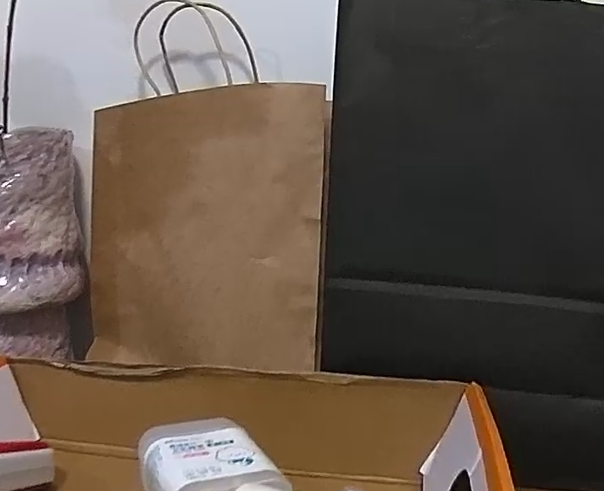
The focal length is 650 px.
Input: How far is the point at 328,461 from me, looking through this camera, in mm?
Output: 391 millimetres
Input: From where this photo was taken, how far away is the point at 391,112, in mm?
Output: 405 millimetres
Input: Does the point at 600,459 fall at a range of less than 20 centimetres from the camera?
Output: no
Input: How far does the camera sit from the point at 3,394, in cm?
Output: 40.6 centimetres
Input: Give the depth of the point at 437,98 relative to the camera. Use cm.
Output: 39.8 centimetres
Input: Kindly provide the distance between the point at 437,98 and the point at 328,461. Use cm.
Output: 24.1 centimetres
